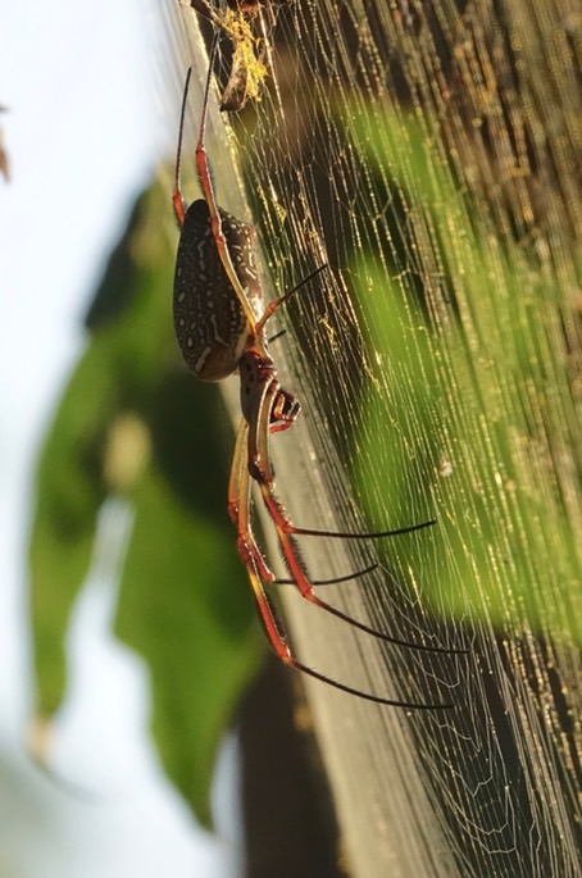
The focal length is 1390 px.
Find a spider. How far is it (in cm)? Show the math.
Location: (264, 401)
Opposite edges: (187, 73), (331, 683)
Span in the image = √((331 − 187)² + (683 − 73)²) = 627 px
Real span ≈ 8.6 cm
Distance = focal length × real span ÷ span in the image = 1390 × 8.6 ÷ 627 = 19.1 cm
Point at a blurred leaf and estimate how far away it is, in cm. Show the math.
Location: (169, 503)
Opposite edges: (139, 200), (200, 815)
Span in the image = √((200 − 139)² + (815 − 200)²) = 618 px
Real span ≈ 12.5 cm
Distance = focal length × real span ÷ span in the image = 1390 × 12.5 ÷ 618 = 28.1 cm
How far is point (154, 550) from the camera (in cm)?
27.9
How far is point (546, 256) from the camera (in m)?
0.36
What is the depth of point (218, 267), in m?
0.18
